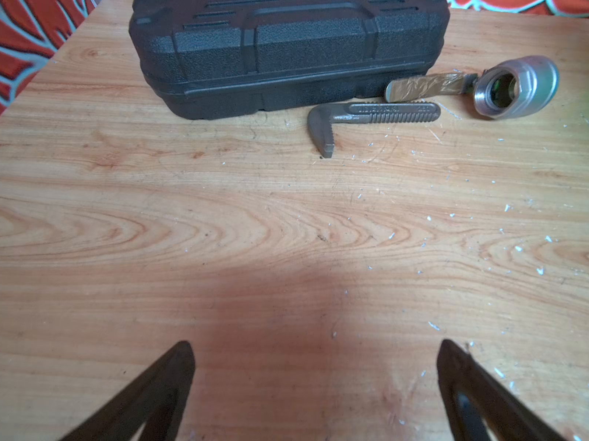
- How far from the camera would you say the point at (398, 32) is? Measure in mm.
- 179 mm.
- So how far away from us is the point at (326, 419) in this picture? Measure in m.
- It's 0.130 m away.
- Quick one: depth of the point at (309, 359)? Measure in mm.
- Maybe 142 mm.
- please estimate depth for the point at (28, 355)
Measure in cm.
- The point at (28, 355) sits about 14.9 cm away.
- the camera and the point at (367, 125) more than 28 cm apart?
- Nope
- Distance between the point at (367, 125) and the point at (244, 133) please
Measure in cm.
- My estimate is 10.9 cm.
